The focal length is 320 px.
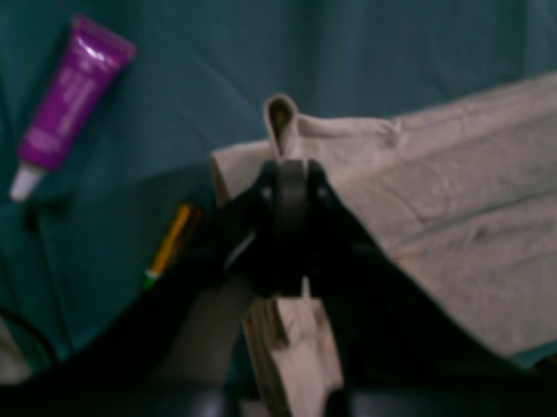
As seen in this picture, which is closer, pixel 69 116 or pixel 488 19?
pixel 69 116

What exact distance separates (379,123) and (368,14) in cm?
5.7

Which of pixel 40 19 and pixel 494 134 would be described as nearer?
pixel 40 19

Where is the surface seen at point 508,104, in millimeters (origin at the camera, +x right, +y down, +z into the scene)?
(140, -64, 188)

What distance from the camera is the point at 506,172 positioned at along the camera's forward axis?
0.640 feet

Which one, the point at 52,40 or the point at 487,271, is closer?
the point at 52,40

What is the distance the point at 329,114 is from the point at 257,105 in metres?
0.039

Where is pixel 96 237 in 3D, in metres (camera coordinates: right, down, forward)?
(-0.092, 0.015, 0.165)

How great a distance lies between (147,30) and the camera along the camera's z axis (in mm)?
154

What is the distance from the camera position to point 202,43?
0.520 ft

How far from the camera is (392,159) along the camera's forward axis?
7.04 inches

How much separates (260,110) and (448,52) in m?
0.114

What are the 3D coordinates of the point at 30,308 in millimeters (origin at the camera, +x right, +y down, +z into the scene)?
(-126, 51, 165)

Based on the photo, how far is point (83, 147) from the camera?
158 millimetres

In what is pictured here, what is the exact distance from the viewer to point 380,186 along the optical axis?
0.177 metres

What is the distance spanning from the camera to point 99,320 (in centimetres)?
17.1

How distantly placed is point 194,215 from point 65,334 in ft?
0.308

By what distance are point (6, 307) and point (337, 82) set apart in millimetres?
206

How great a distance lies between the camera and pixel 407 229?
0.605 feet

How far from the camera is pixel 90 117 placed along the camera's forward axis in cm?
15.6
